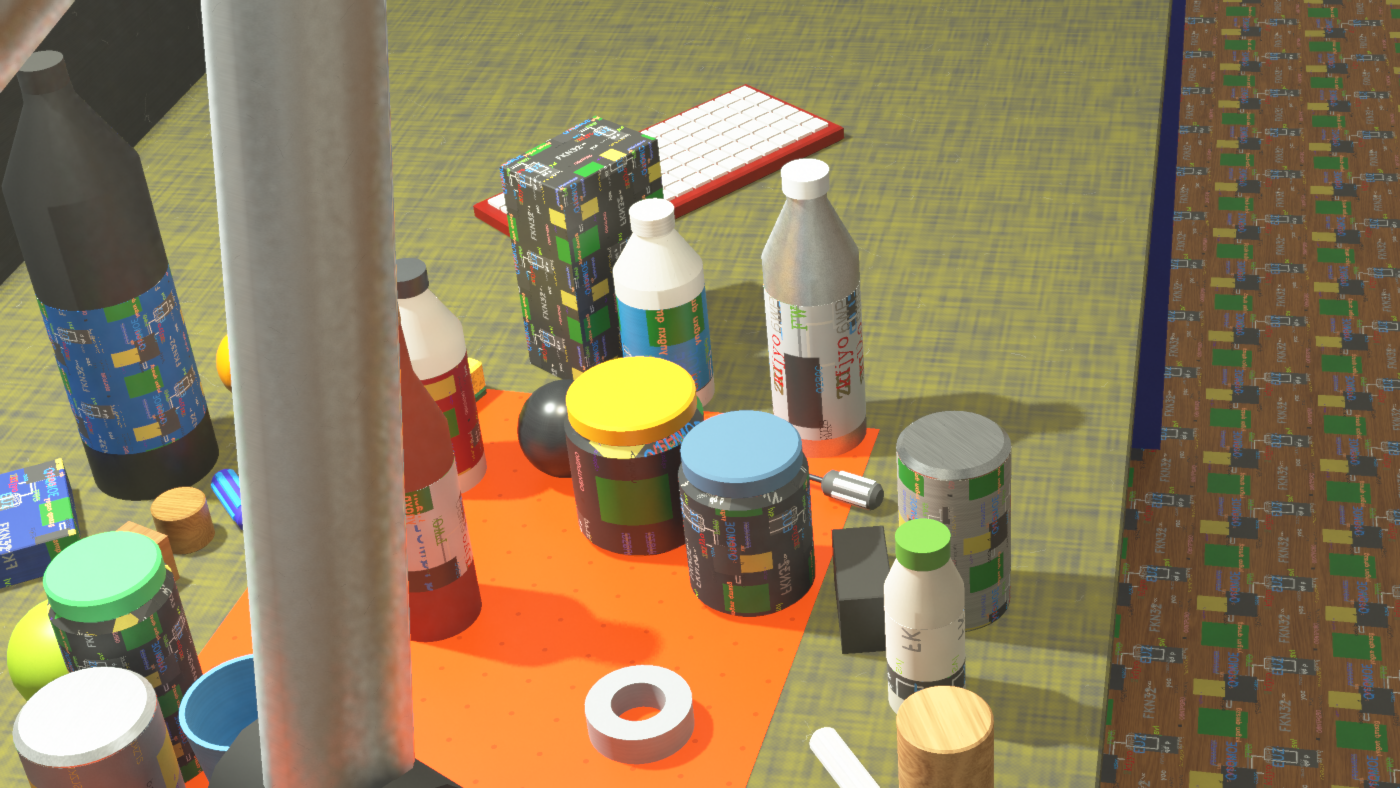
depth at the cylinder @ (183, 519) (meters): 1.31
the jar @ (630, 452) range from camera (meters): 1.23
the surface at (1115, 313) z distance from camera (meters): 1.47
